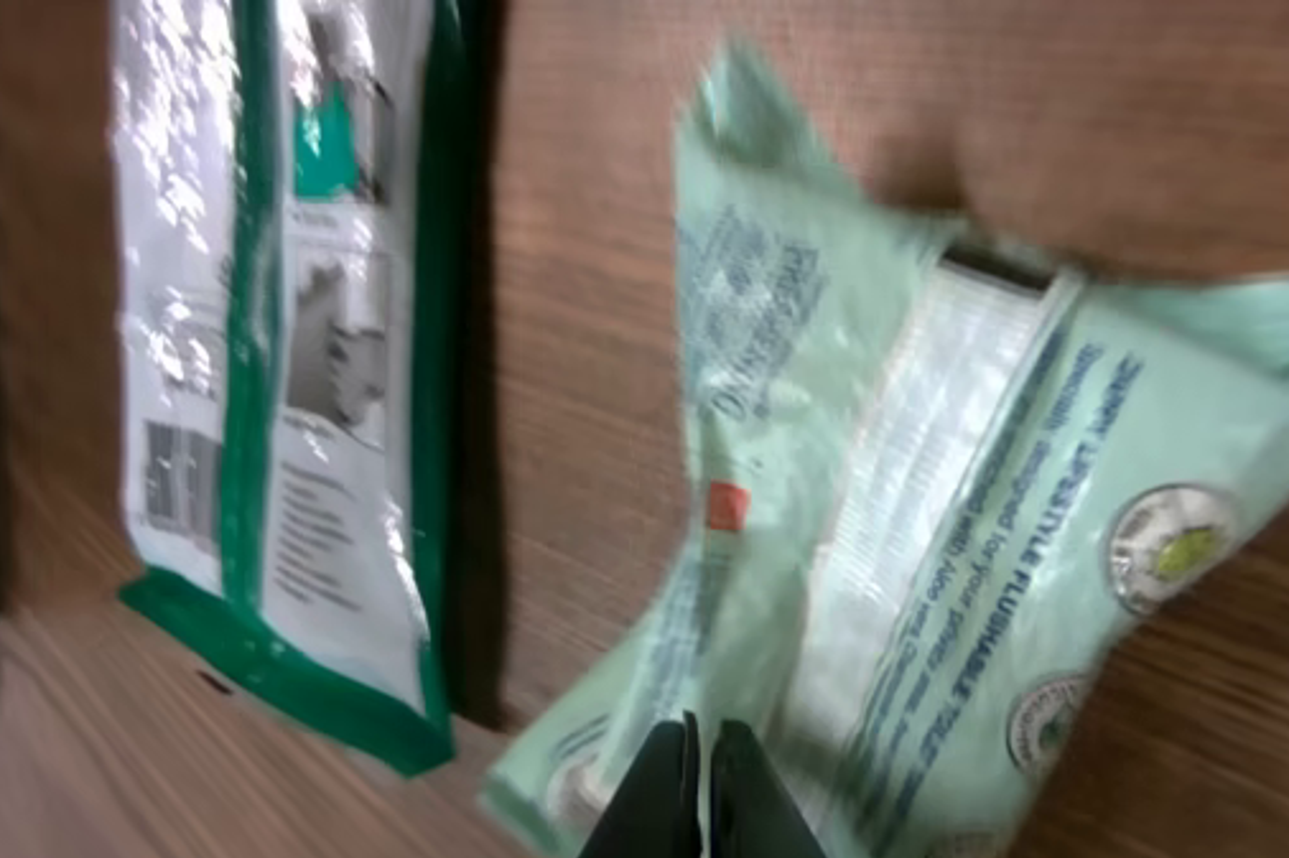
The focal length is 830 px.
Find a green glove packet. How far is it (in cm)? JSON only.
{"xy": [1173, 395], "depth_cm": 7.2}
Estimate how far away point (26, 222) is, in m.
0.301
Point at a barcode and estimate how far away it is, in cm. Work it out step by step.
Position in the image: (182, 454)
Endpoints: (183, 429), (183, 533)
Span in pixels = 533 - 429 = 104 px
Actual span ≈ 2.9 cm
Distance from the camera = focal length · actual span / span in pixels = 830 · 2.9 / 104 = 23.1 cm
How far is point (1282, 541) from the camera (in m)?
0.096
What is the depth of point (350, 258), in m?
0.163
